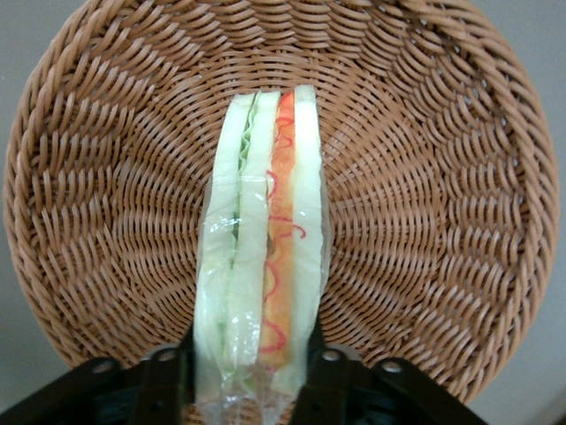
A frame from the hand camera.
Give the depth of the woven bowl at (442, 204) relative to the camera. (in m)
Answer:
0.215m
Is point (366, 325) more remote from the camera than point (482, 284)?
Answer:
yes
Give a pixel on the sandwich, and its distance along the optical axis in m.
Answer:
(263, 249), 0.134m
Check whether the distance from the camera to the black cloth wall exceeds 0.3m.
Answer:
I don't see any black cloth wall in this image.
